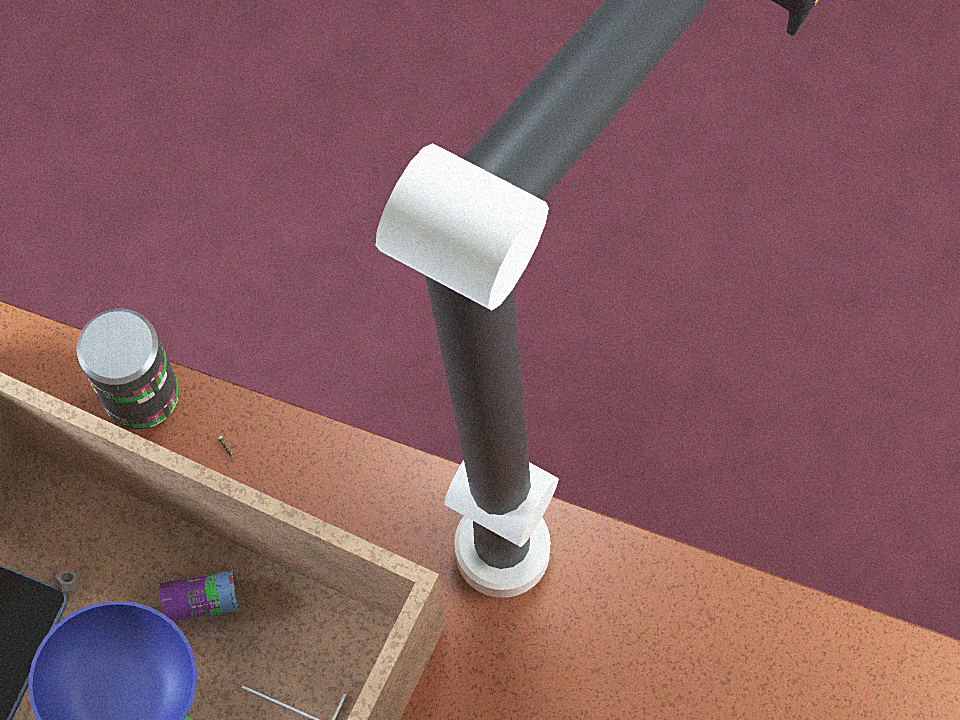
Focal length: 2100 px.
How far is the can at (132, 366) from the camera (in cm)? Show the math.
Physical size ≈ 6.3 cm
Opposite edges: (93, 386), (164, 351)
Size in the image = √((164 − 93)² + (386 − 351)²) = 79 px
Distance from the camera = focal length × physical size / size in the image = 2100 × 6.3 / 79 = 167.5 cm
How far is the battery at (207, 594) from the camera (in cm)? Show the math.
Physical size ≈ 6.2 cm
Opposite edges: (161, 602), (237, 590)
Size in the image = √((237 − 161)² + (602 − 590)²) = 77 px
Distance from the camera = focal length × physical size / size in the image = 2100 × 6.2 / 77 = 169.1 cm
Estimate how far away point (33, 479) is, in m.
1.78
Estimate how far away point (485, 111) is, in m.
2.69
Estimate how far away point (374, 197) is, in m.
2.65
